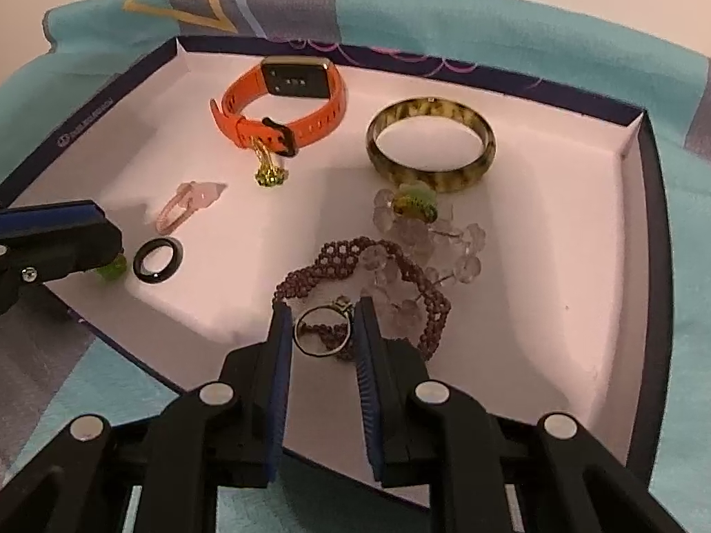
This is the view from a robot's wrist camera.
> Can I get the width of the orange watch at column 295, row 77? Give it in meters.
It measures about 0.068 meters.
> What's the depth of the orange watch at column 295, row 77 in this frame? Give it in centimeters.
Looks like 23.0 centimeters.
